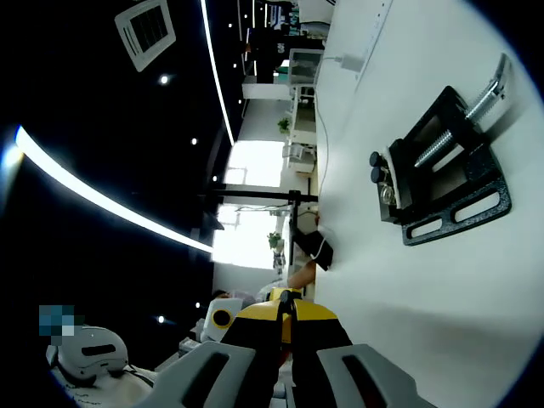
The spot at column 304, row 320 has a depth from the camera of 8 centimeters.
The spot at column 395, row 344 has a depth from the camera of 15 centimeters.
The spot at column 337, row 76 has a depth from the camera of 48 centimeters.
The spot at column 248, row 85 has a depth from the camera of 382 centimeters.
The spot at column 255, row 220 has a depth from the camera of 441 centimeters.
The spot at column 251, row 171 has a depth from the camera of 470 centimeters.
